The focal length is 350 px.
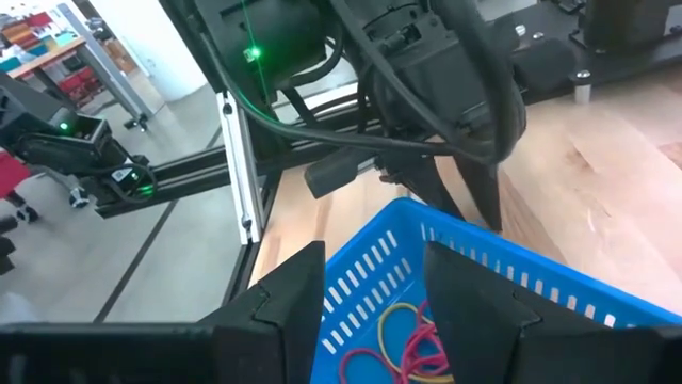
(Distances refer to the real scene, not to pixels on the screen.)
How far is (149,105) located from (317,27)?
4.102 meters

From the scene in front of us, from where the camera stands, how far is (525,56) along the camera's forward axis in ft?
0.702

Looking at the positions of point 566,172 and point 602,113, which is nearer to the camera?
point 566,172

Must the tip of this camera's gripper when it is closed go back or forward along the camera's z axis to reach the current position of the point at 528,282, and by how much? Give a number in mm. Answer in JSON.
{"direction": "forward", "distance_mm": 55}

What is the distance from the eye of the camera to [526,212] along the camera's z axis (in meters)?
0.244

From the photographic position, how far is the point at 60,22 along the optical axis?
3133 millimetres

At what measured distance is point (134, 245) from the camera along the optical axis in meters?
1.994

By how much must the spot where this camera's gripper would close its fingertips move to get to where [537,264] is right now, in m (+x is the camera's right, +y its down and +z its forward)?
(0.078, 0.013, 0.045)

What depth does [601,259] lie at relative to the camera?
20.1cm

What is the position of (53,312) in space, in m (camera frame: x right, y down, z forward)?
(-1.499, 0.616, 1.782)

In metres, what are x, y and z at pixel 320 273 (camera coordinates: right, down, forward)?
(-0.006, 0.021, 0.090)

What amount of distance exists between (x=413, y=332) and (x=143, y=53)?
3973mm

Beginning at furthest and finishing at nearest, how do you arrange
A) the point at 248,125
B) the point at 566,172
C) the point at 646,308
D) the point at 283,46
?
1. the point at 248,125
2. the point at 566,172
3. the point at 283,46
4. the point at 646,308

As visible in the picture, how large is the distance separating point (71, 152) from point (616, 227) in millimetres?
542

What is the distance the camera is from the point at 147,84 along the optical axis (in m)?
3.687

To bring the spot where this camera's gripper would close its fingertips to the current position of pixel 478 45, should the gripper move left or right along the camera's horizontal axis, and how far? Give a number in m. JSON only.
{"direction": "right", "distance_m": 0.030}

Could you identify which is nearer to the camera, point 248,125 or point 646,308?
point 646,308

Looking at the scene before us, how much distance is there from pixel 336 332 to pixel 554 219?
0.536 feet

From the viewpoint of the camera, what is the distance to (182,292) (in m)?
1.547

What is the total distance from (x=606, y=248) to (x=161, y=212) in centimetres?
236.7

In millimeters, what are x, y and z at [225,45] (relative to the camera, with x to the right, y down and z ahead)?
(-66, -84, 196)

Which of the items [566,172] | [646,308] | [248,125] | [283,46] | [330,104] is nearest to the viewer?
[646,308]

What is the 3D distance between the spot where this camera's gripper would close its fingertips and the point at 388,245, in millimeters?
107

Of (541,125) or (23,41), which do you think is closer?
(541,125)

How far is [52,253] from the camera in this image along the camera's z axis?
7.503 feet

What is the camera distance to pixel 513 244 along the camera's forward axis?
0.165m

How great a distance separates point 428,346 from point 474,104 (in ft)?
0.441
